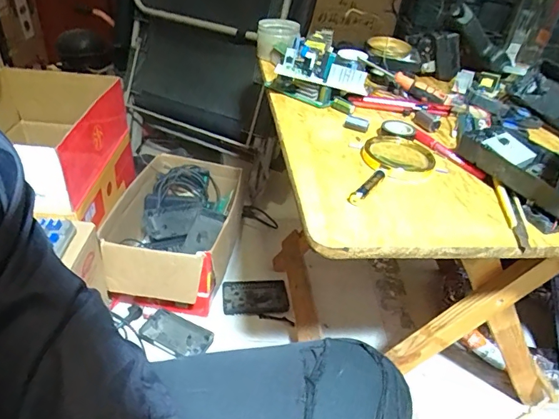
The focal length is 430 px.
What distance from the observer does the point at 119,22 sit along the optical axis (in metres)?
1.278

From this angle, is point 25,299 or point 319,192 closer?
point 25,299

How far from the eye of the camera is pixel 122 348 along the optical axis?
1.006ft

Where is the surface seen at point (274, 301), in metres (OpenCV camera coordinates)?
(-0.013, 0.224, 1.039)

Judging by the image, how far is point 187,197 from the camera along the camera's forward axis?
3.712 feet

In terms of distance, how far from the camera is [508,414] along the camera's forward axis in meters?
0.849

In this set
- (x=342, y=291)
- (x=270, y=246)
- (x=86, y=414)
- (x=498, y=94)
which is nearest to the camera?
(x=86, y=414)

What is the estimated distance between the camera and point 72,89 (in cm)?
103.3

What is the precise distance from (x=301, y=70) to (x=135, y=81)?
78.5cm

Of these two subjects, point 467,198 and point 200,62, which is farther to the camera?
point 200,62

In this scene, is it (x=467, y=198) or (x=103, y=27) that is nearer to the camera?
(x=467, y=198)

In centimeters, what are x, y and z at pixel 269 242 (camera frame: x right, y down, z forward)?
(-2.9, 10.0, 127.3)

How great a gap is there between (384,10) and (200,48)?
56.7 cm

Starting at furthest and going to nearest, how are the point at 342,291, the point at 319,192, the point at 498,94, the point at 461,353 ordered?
the point at 342,291, the point at 461,353, the point at 498,94, the point at 319,192

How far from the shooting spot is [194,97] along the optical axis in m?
1.209

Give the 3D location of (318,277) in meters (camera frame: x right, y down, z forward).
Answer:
(0.105, 0.183, 1.145)

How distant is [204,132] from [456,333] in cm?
85.7

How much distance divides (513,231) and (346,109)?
0.303 meters

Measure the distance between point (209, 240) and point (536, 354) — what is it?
0.761 metres

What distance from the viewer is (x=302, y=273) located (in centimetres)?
98.7

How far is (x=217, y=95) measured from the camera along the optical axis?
117.3 cm

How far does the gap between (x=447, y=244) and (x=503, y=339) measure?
1.375 feet

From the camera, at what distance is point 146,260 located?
0.883 meters
